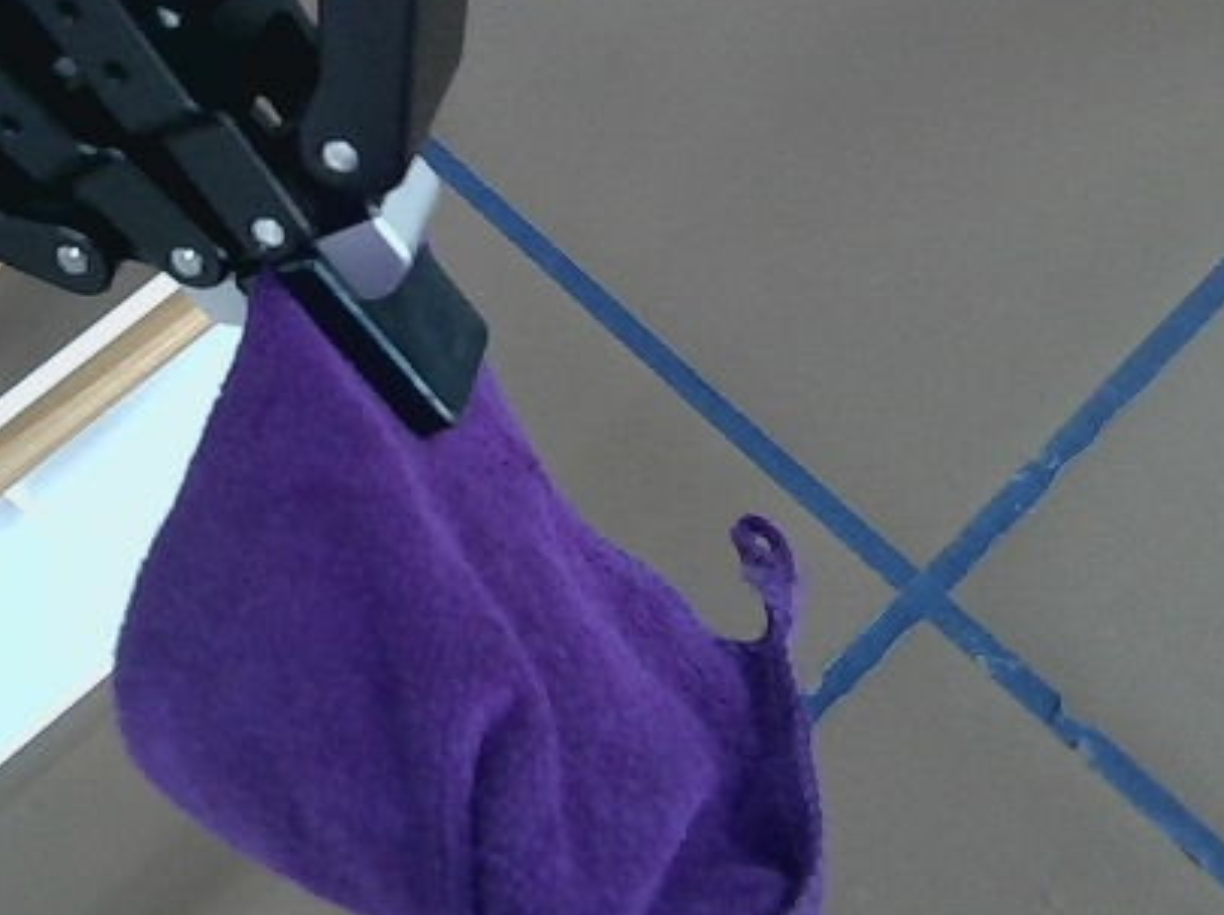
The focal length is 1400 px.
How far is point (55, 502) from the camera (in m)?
0.496
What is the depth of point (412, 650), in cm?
17.4
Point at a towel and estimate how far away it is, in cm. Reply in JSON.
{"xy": [472, 783], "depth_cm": 16.7}
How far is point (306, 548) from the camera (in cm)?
18.1
